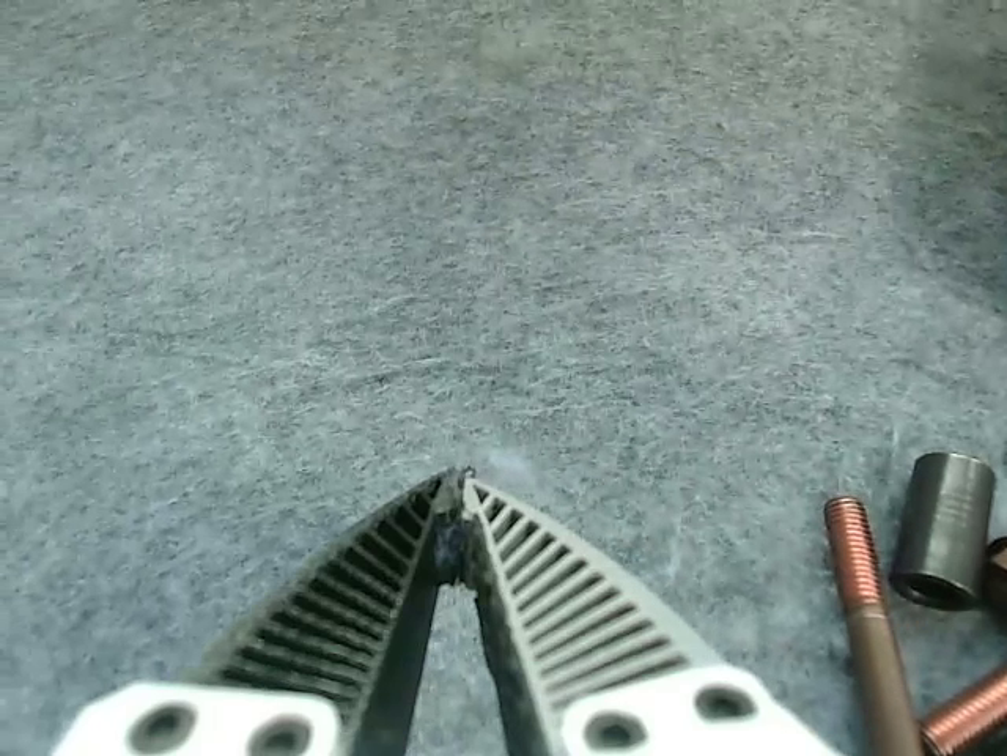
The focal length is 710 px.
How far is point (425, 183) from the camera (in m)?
0.248
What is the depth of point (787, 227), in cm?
23.2
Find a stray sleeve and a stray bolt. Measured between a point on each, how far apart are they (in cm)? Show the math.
Stray sleeve: pixel (943, 526), depth ≈ 16.4 cm
Stray bolt: pixel (863, 615), depth ≈ 16.1 cm
Difference in the image plane ≈ 2.8 cm
Depth difference = 16.4 - 16.1 = 0.3 cm
Distance = sqrt(difference in the image plane^2 + depth difference^2) = sqrt(2.8^2 + 0.3^2) = 2.8 cm
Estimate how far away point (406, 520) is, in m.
0.116
